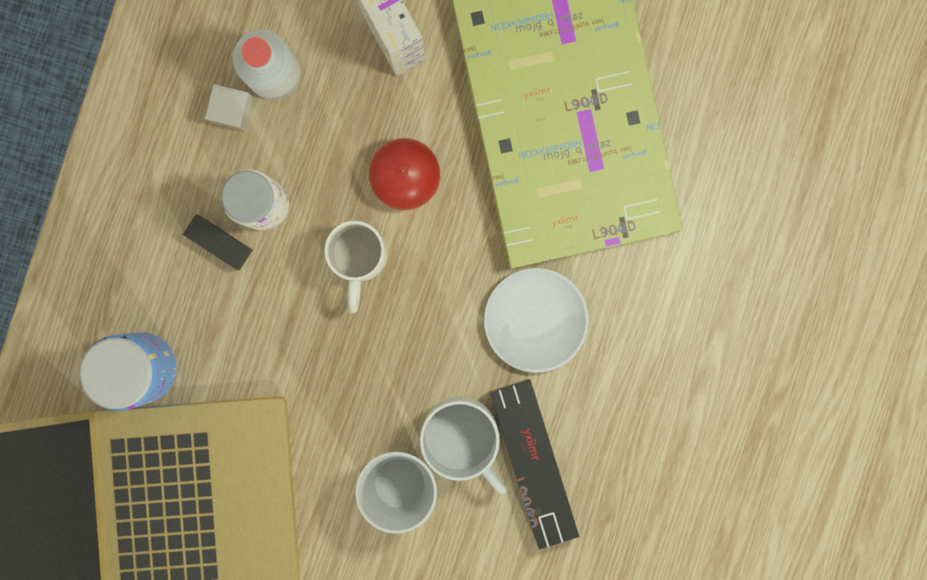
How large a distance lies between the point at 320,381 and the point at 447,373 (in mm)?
146

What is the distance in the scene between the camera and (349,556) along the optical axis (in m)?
1.866

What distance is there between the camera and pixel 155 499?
1853 mm

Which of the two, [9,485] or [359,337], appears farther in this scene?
[359,337]

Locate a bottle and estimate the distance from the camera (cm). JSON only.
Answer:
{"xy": [266, 64], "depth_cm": 172.6}

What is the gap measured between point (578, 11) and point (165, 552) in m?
0.771

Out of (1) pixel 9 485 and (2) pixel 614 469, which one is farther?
(2) pixel 614 469

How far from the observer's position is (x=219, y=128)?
73.57 inches

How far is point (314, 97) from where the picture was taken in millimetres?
1869

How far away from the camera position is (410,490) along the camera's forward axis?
186.2cm

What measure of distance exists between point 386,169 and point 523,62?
19.4cm

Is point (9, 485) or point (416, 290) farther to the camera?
point (416, 290)

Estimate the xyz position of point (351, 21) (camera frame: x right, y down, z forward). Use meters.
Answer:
(-0.129, -0.309, 1.869)

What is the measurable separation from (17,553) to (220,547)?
235mm

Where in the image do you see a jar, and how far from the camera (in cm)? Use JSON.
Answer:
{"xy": [127, 370], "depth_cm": 172.0}

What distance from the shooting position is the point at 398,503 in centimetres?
186.2

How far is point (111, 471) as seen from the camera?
1.854 m

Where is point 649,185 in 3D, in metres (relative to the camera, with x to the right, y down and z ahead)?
(0.207, -0.117, 1.811)

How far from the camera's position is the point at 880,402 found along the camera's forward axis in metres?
1.866
